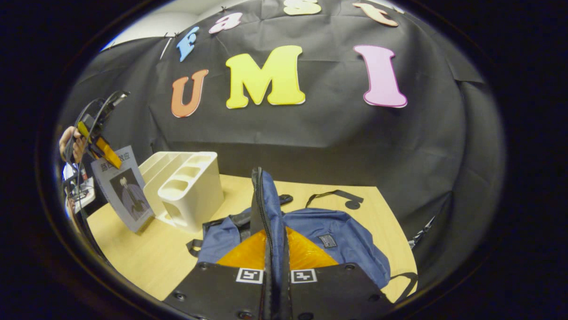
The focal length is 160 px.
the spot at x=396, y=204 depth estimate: 0.540 meters
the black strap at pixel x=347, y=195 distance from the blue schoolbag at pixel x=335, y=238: 0.277 meters
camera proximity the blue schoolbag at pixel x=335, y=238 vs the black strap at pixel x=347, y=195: the blue schoolbag
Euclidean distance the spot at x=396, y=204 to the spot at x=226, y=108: 0.911 meters
